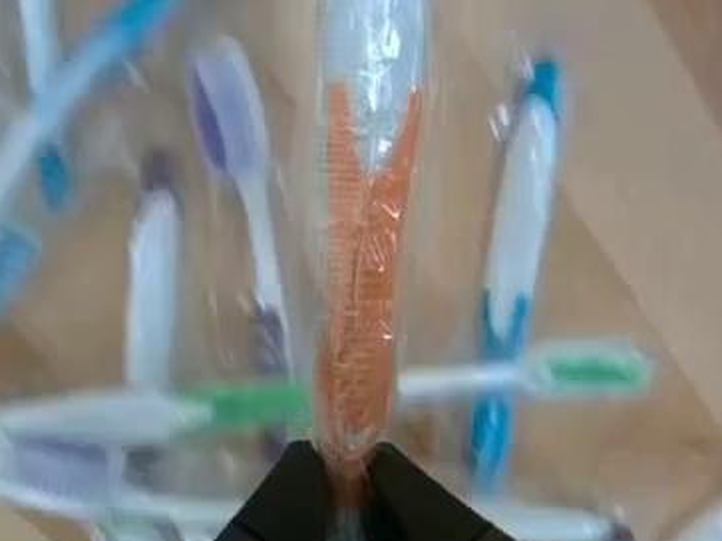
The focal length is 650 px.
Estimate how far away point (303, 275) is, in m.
0.172
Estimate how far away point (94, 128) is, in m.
0.158
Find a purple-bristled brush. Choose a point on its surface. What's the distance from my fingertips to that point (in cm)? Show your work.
Where the fingertips would meet: at (343, 470), depth ~ 10.9 cm
Purple-bristled brush: at (229, 118), depth ~ 15.9 cm
Forward = object depth - fingertip depth = 15.9 - 10.9 = 5.0 cm
Right of the fingertips ~ -2.3 cm
Down from the fingertips ~ -7.8 cm
Total distance = sqrt(forward**2 + right**2 + down**2) = sqrt(5.0**2 + (-2.3)**2 + (-7.8)**2) = 9.5 cm
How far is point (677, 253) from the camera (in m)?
0.182
